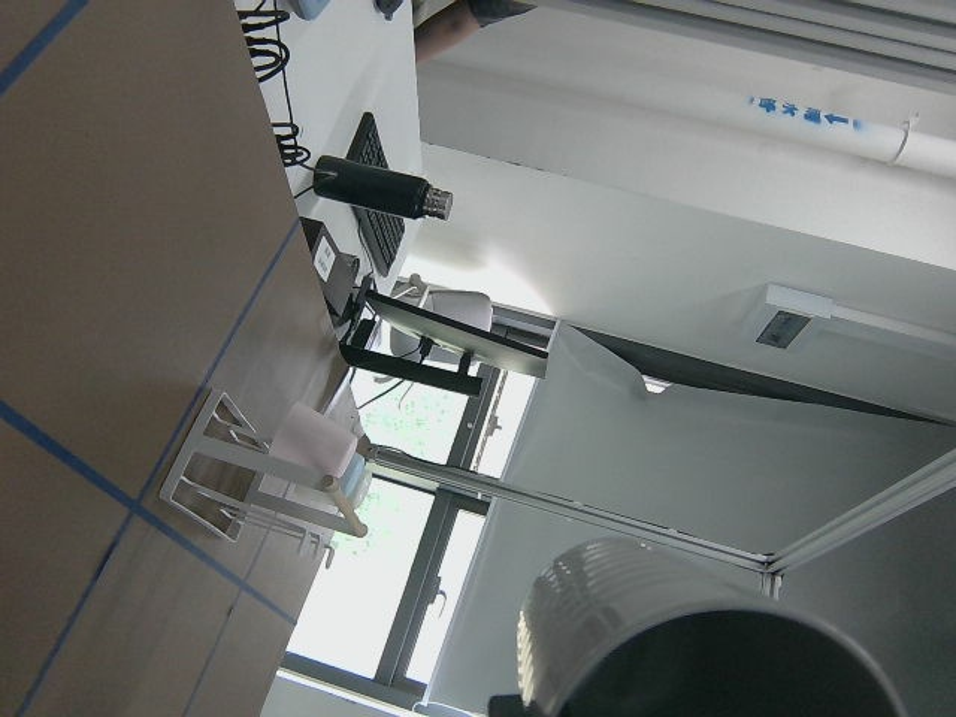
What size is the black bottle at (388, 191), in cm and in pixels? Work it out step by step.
Real span: about 23.0 cm
Opposite edges: (313, 173), (450, 206)
Span in the image = sqrt((450 - 313)^2 + (206 - 173)^2) = 141 px
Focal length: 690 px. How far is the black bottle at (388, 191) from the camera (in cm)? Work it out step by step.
Distance = focal length * real span / span in the image = 690 * 23.0 / 141 = 112.6 cm
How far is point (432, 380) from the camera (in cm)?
136.8
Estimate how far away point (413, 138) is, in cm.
161.4
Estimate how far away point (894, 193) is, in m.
2.377
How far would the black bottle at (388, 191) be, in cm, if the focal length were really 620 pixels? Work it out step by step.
Distance = focal length * real span / span in the image = 620 * 23.0 / 141 = 101.1 cm
